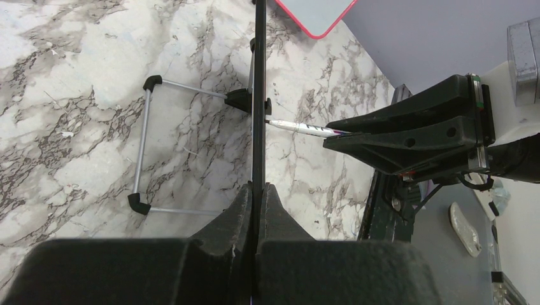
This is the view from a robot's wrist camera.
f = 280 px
From the fingertips, the distance to the marker at (302, 128) comes to 13.1 centimetres.
